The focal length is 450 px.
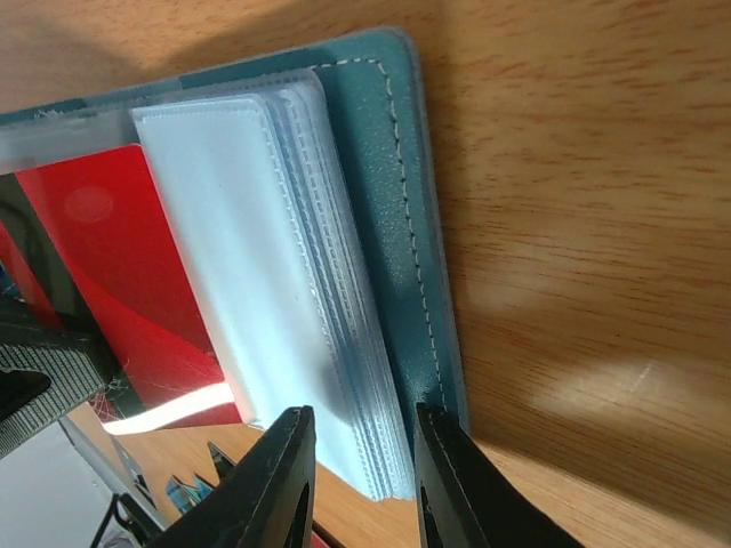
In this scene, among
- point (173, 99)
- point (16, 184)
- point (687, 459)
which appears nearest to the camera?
point (687, 459)

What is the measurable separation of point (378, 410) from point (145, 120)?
78mm

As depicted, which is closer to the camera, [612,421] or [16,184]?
[612,421]

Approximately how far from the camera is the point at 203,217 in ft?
0.314

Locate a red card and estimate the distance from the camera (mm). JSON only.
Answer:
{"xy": [103, 262], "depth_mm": 118}

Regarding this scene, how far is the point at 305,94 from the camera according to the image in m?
0.067

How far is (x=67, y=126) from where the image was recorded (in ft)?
0.349

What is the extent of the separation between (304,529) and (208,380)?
0.058 m

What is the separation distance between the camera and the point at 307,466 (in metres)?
0.089

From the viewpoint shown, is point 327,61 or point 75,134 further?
point 75,134

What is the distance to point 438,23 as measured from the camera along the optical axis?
6.0cm

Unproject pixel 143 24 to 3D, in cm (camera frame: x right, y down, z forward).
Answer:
(-5.0, -5.7, 10.2)

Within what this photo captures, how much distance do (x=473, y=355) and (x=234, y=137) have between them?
0.057 meters

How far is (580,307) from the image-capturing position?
6.5 centimetres

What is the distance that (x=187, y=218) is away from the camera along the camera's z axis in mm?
101

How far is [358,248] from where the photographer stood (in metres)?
0.077

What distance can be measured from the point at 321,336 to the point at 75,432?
2.180 feet

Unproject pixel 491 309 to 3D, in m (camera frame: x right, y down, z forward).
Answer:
(0.022, 0.007, 0.076)
